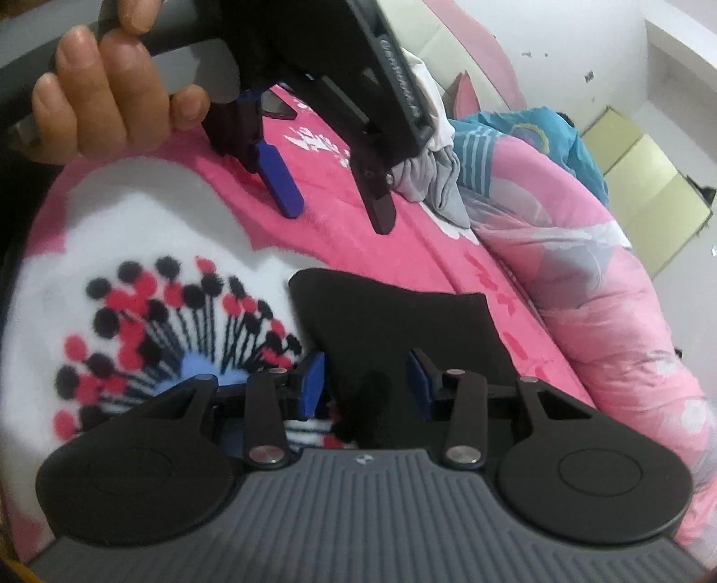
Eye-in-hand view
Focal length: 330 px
Q: Point (196, 357) or point (437, 342): which one is nearer the camera?
A: point (196, 357)
Q: Depth estimate for point (157, 32), please. Use centimetres. Roughly is fine.
A: approx. 8 centimeters
Q: Can you estimate how far point (196, 357) is from point (157, 32) in centimetres? Roughly is fine.
A: approx. 13 centimeters
Q: Identify the one closer to the camera: point (238, 163) or point (531, 250).
A: point (238, 163)
